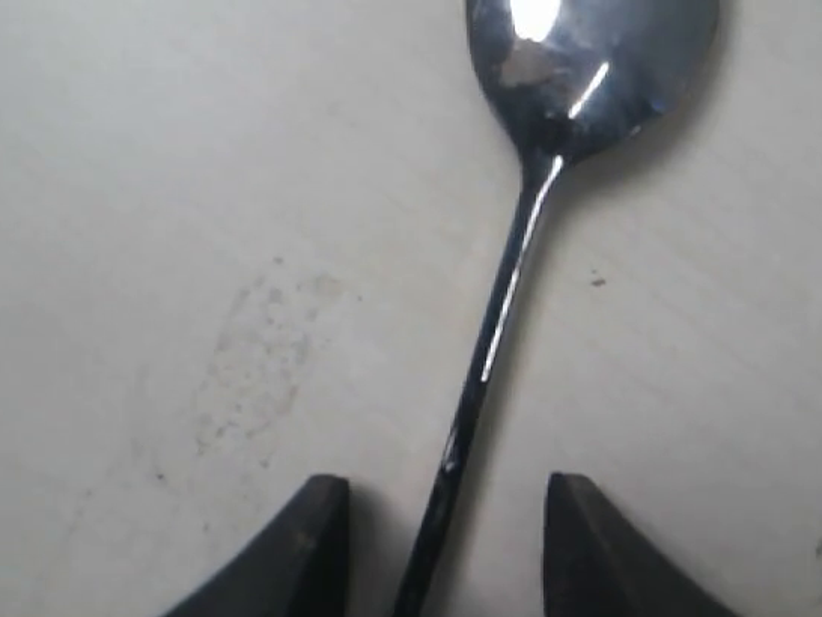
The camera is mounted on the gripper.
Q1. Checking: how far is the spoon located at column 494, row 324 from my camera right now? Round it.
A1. 12cm

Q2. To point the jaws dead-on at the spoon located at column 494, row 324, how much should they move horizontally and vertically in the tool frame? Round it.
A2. 1cm to the right; 3cm up

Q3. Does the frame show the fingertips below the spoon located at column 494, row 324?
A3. yes

